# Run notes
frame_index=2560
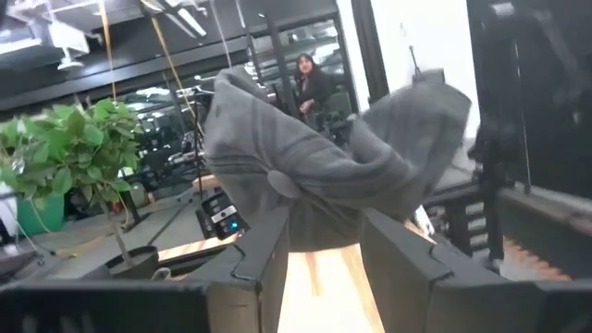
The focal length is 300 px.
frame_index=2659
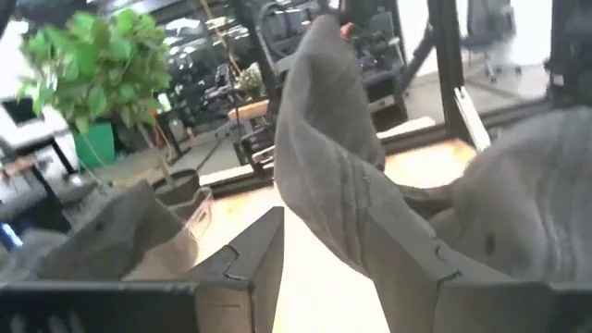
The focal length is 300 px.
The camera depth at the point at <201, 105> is 4.80 meters.
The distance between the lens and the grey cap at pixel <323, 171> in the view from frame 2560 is 0.15 meters.
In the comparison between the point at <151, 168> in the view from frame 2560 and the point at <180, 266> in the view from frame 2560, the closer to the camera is the point at <180, 266> in the view from frame 2560.
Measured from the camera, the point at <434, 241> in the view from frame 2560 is 0.59 meters away.
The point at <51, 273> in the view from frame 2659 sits 0.31 meters from the camera.
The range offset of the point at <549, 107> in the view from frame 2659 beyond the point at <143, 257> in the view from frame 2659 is 0.25 meters.
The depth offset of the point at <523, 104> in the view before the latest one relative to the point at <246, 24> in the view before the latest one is -3.86 meters.
